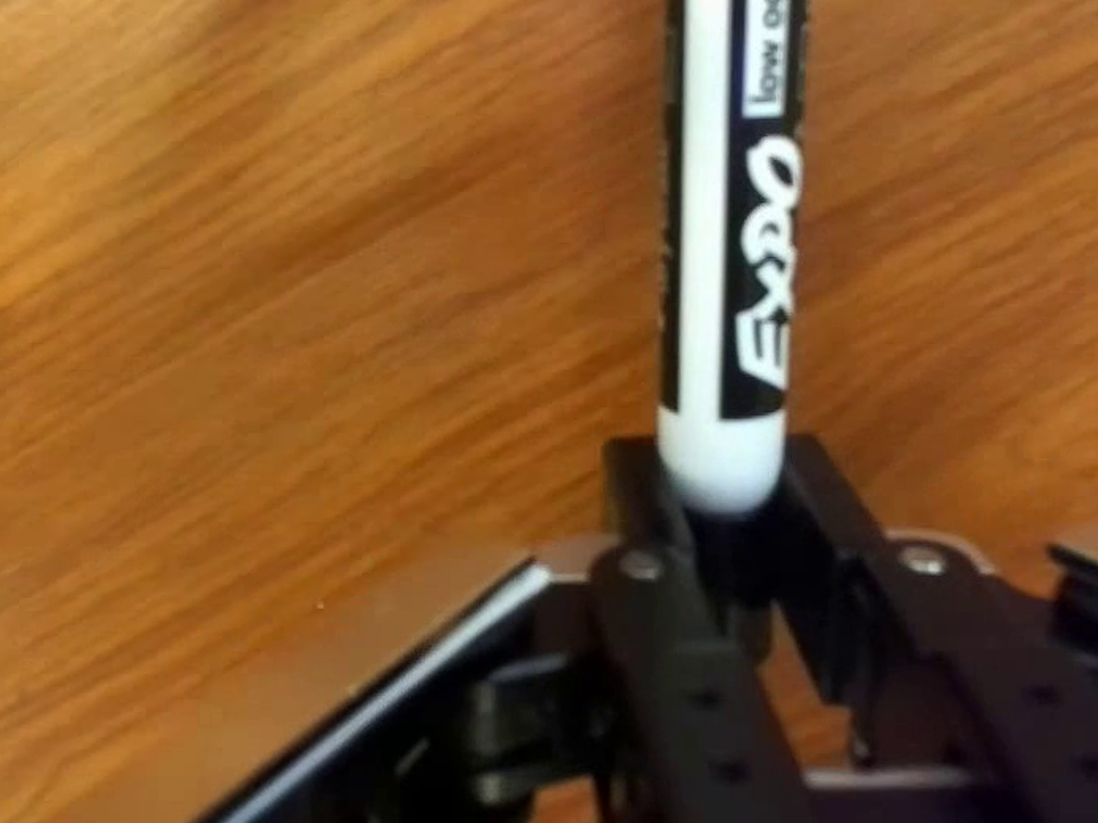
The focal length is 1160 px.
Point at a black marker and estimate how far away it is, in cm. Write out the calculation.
Position in the image: (743, 160)
Edge pixels: (669, 163), (803, 165)
Size in the image = √((803 − 669)² + (165 − 163)²) = 134 px
Physical size ≈ 1.6 cm
Depth = focal length × physical size / size in the image = 1160 × 1.6 / 134 = 13.9 cm
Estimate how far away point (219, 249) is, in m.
0.197
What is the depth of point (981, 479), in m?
0.206
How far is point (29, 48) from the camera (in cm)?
18.7
